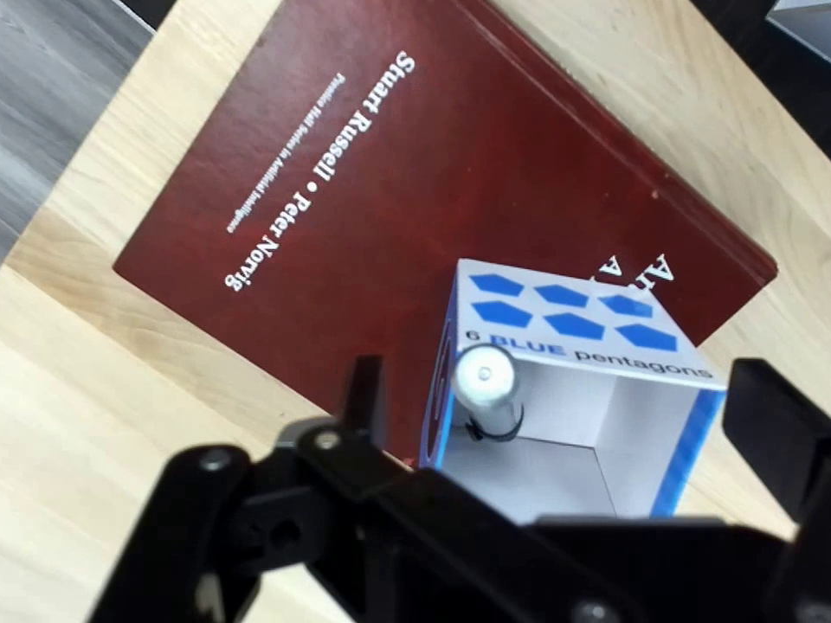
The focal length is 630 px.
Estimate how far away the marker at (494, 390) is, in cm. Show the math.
Real size ≈ 1.8 cm
Edges: (456, 396), (517, 388)
Size in the image = √((517 − 456)² + (396 − 388)²) = 62 px
Depth = focal length × real size / size in the image = 630 × 1.8 / 62 = 18.3 cm
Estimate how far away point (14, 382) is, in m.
0.360
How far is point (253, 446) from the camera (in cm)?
37.5
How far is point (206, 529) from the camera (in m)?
0.091
